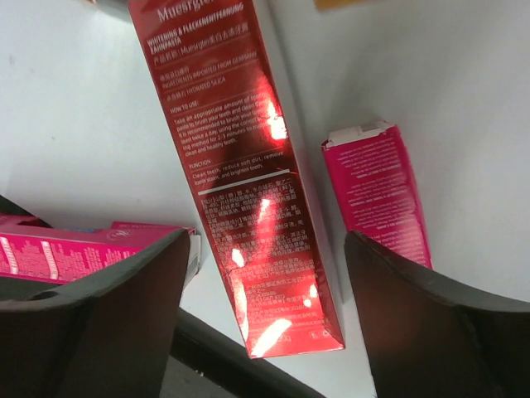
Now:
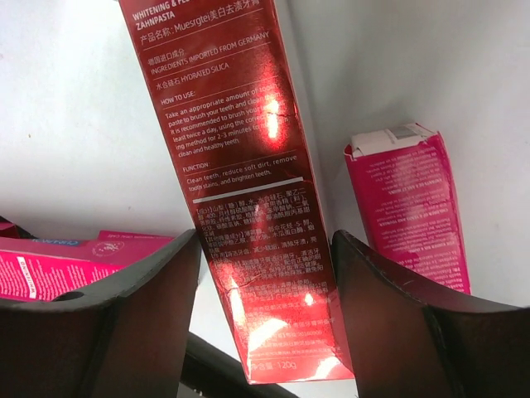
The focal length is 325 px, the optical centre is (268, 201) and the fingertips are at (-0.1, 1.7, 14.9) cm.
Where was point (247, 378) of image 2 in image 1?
[247, 352]
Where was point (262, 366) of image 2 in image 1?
[261, 340]
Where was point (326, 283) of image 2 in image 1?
[313, 261]
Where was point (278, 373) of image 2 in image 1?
[275, 346]
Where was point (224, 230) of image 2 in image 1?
[225, 216]
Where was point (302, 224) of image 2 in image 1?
[290, 209]
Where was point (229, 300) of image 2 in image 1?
[230, 280]
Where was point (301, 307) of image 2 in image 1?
[293, 283]
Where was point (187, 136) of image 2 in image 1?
[192, 138]
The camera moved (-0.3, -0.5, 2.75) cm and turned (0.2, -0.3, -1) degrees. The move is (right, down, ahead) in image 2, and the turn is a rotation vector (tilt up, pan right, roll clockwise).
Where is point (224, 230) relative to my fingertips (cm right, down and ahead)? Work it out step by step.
In image 1: (225, 216)
Lens distortion: small
Without the rotation = (225, 216) rotated by (-0.2, 0.3, 1) degrees = (226, 216)
Disparity in y = 216 - 230 = -14 px
Pixels from centre = 216 - 201 = 15 px
Depth = (focal length * move down - pixels from centre * move ahead) / disparity = (325 * (-0.5) - 15 * 2.75) / (-14) = (-162.5 - 41.25) / (-14) = -203.75 / (-14) = 14.6 cm
Right of the camera = (x - centre x) * depth / focal length = (224 - 268) * 14.6 / 325 = -2.0 cm
Down from the camera = (y - centre y) * depth / focal length = (230 - 201) * 14.6 / 325 = 1.3 cm
From the fingertips = (right, down, depth) - fingertips = (-2.0, 1.3, 14.6) - (-0.1, 1.7, 14.9) = (-1.9, -0.4, -0.3) cm
If I closed now, would that point be between the fingertips? yes
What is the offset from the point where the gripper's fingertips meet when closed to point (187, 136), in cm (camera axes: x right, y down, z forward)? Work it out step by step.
In image 1: (192, 138)
Lens distortion: small
Without the rotation = (192, 138) rotated by (-0.2, 0.3, 1) degrees = (195, 138)
Disparity in x = 195 - 187 = 8 px, too small to triangulate
Depth by eye: about 13.0 cm
Right of the camera = (x - centre x) * depth / focal length = (187 - 268) * 13.0 / 325 = -3.2 cm
Down from the camera = (y - centre y) * depth / focal length = (136 - 201) * 13.0 / 325 = -2.6 cm
From the fingertips = (right, down, depth) - fingertips = (-3.2, -2.6, 13.0) - (-0.1, 1.7, 14.9) = (-3.1, -4.3, -1.9) cm
If I closed now, would that point be between the fingertips? no
